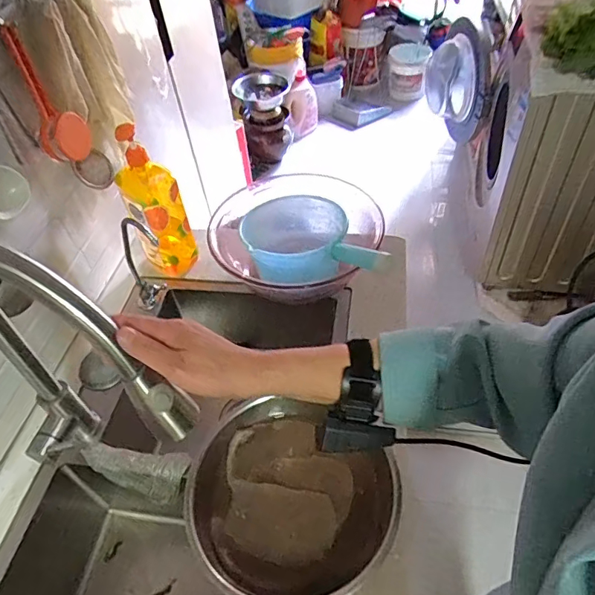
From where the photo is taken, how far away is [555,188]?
170.9 cm

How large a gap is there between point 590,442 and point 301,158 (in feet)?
5.691

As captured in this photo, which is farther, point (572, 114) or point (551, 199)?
point (551, 199)

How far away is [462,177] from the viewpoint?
5.223 ft

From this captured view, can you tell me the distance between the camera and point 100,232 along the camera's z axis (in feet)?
2.877

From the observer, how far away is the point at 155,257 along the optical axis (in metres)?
0.888

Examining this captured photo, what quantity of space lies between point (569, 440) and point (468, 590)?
1.149m

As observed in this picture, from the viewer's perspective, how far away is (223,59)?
59.93 inches

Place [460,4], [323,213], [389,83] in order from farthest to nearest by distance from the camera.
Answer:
[389,83], [460,4], [323,213]

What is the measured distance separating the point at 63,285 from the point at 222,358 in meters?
0.149

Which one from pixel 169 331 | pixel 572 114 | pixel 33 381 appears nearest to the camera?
pixel 169 331

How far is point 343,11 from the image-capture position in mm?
1386

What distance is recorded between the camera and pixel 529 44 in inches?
40.84

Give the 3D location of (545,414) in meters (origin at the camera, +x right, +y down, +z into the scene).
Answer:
(0.189, 0.089, 0.359)

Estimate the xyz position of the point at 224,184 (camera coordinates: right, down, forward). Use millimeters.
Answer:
(-297, -462, 1930)

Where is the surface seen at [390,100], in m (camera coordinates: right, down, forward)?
(0.323, -0.684, 1.630)

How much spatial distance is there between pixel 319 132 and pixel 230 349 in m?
1.525

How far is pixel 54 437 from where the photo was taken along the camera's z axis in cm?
64.1

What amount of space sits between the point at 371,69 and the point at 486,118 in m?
0.446

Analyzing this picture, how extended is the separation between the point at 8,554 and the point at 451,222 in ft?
5.165

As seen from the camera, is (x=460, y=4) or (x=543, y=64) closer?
(x=543, y=64)

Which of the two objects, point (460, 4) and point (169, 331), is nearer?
point (169, 331)

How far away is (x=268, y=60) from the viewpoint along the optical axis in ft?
5.569
